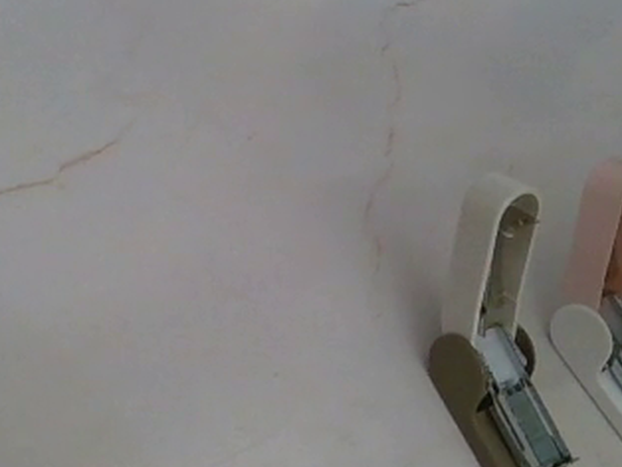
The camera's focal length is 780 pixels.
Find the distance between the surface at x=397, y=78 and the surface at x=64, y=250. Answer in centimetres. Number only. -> 18.8
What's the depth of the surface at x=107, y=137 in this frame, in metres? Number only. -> 0.288
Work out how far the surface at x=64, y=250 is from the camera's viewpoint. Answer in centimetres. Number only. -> 25.4
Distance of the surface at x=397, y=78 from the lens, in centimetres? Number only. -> 37.3
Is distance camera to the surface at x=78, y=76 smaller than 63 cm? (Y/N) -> Y
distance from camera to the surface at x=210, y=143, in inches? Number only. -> 12.0
